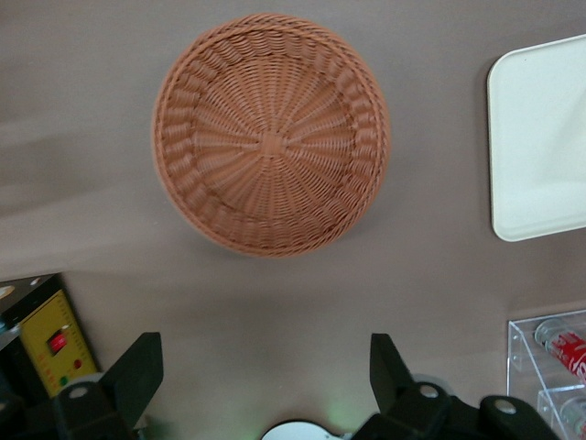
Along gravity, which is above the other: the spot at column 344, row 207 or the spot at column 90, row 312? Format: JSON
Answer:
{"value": "spot at column 344, row 207"}
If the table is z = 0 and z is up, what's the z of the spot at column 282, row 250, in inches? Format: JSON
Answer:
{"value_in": 2.2}
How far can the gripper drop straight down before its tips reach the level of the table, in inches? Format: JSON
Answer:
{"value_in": 14.3}
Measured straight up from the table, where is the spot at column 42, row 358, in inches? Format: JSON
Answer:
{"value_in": 3.7}
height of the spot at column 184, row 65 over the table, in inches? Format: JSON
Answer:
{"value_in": 2.3}
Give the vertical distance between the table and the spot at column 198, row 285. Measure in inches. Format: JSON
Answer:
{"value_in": 0.0}
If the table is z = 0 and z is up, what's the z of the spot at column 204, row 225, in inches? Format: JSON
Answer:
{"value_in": 2.1}
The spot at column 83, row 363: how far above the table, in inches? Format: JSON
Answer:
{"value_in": 1.3}
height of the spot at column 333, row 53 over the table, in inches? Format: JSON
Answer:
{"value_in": 2.0}
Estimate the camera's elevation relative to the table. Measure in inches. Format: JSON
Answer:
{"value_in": 19.7}
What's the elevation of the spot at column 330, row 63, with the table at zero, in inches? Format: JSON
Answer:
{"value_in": 1.5}
